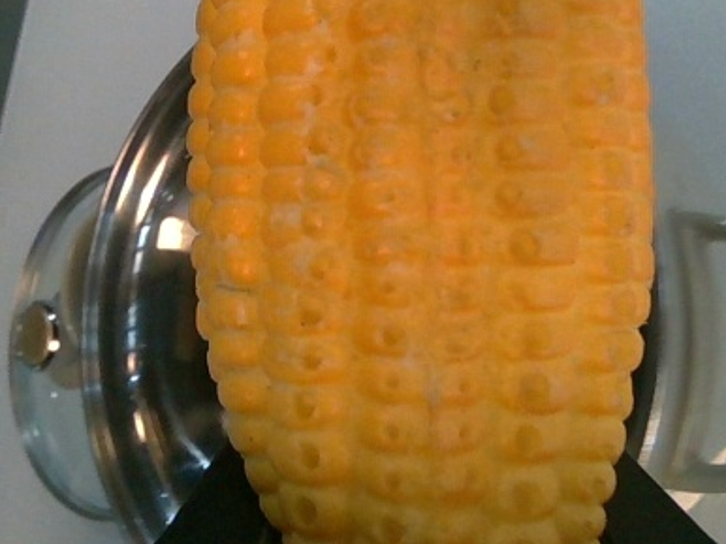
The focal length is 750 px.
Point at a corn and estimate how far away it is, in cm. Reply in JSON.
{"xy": [418, 142], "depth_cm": 6.5}
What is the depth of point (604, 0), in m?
0.07
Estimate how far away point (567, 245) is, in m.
0.07
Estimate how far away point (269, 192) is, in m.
0.07
